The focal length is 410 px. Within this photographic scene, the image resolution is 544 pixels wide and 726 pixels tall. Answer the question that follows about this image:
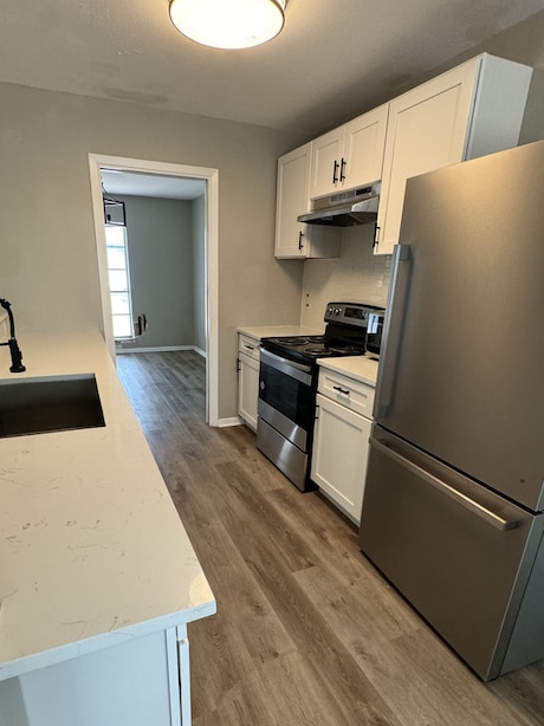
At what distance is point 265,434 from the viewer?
10.3ft

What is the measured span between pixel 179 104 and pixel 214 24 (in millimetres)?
1440

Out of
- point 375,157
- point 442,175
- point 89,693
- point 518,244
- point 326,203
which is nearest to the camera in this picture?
point 89,693

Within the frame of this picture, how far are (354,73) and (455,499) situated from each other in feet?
7.91

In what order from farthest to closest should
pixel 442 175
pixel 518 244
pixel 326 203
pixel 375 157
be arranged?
pixel 326 203 → pixel 375 157 → pixel 442 175 → pixel 518 244

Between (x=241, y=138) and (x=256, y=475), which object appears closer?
(x=256, y=475)

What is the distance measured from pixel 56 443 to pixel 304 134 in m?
3.32

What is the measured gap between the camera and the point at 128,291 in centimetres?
686

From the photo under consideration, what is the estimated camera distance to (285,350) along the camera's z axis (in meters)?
2.81

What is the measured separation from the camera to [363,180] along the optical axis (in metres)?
2.57

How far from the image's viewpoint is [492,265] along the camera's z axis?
1.41 metres

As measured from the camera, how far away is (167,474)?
283cm

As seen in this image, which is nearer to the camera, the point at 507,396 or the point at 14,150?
the point at 507,396

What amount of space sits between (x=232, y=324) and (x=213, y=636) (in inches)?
101

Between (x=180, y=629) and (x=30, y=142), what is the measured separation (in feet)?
10.5

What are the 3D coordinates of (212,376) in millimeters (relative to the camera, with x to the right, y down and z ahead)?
(-557, 153, 3700)

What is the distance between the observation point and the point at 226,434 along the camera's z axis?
362 centimetres

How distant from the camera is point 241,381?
372cm

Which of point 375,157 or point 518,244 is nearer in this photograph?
point 518,244

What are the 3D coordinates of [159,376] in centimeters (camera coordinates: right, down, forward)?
(-158, 23, 556)

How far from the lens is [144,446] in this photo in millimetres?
1168

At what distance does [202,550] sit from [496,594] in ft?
4.41

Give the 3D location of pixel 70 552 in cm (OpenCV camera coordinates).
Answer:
(-38, 36, 71)
